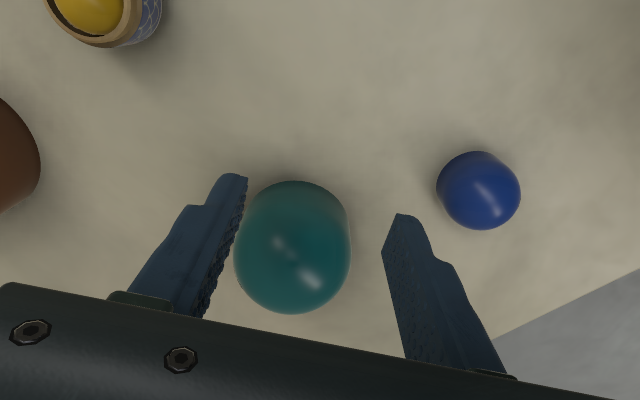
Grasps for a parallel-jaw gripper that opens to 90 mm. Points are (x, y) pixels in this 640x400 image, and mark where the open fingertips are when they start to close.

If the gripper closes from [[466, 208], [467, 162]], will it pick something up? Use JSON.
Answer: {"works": false, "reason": "too_narrow"}

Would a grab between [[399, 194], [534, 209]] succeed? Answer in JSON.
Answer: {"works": true}

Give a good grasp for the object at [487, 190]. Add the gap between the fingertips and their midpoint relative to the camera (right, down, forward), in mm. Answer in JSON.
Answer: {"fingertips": [[429, 217], [519, 151]], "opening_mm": 65, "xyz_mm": [93, -8, 233]}

